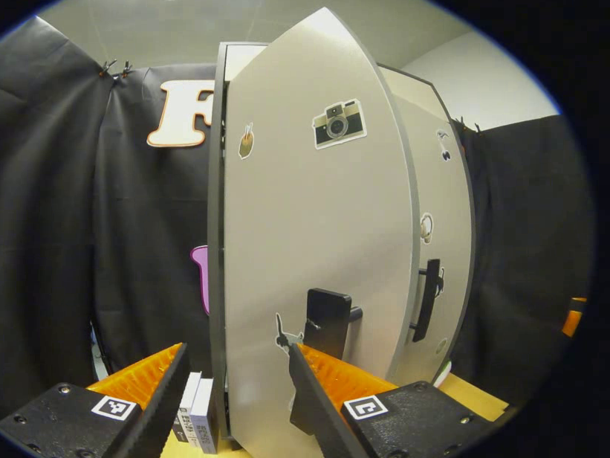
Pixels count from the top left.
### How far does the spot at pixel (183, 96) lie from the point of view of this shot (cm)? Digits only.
57.0

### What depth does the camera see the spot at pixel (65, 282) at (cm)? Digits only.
33.1

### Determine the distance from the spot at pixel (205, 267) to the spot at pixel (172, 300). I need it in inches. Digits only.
6.3

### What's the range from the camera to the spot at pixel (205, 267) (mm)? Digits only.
626

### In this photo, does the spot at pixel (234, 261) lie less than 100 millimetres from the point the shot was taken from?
No

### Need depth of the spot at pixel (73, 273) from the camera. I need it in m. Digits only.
0.367

